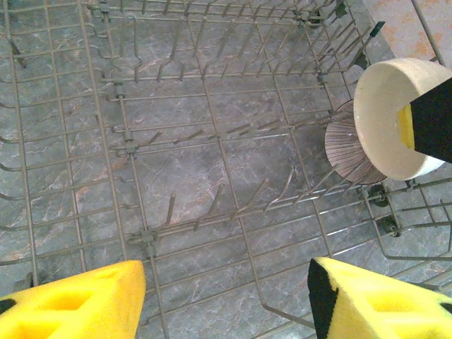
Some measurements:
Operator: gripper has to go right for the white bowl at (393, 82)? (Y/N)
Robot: Y
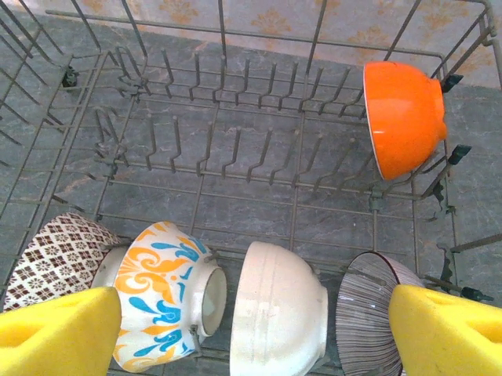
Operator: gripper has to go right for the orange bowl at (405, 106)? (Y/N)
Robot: Y
